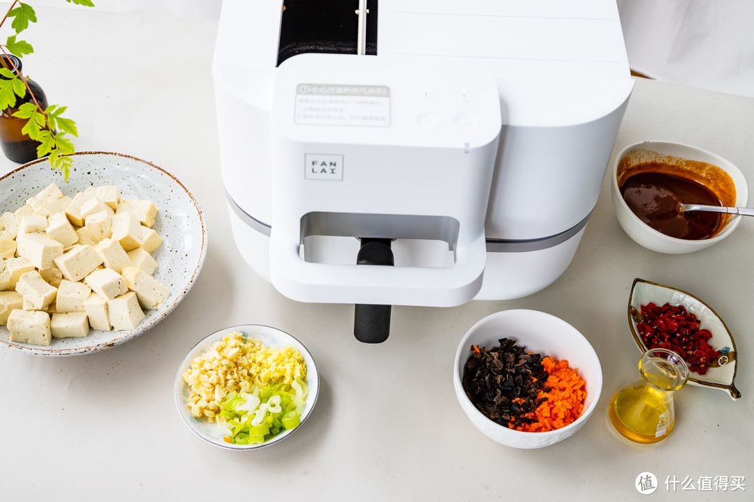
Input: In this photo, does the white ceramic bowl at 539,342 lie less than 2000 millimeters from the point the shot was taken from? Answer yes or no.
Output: Yes.
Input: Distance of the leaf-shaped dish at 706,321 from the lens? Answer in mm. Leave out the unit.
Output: 789
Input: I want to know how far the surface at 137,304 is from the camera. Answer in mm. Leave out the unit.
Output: 769
